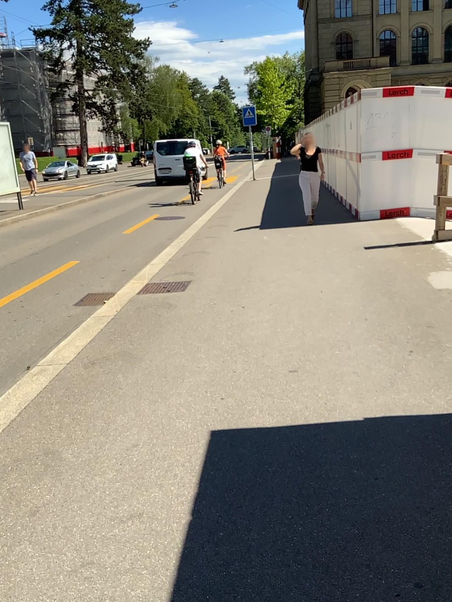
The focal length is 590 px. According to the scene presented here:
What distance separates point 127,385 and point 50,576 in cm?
168

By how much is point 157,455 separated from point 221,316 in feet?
7.21

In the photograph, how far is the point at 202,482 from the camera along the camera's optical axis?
2.61 metres

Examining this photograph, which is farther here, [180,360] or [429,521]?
[180,360]

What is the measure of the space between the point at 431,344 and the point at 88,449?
7.65ft

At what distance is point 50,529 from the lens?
2.38 metres

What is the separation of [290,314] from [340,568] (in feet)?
9.82

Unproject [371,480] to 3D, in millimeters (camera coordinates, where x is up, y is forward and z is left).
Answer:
(-763, 2535, -618)

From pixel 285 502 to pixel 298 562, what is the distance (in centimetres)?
36

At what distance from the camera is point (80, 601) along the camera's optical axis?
1.99 m

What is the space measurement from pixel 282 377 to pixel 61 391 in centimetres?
139

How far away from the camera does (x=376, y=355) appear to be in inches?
153

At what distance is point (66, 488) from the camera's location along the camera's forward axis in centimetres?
266

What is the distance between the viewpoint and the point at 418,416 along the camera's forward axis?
9.94ft

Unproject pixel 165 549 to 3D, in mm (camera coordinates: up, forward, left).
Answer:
(-914, 2198, 220)

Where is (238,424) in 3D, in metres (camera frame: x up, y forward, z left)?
(-0.65, 3.11, -0.06)

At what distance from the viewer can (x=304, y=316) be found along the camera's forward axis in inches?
190

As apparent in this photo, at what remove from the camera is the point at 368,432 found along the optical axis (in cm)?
291

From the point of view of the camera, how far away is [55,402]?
3559 millimetres
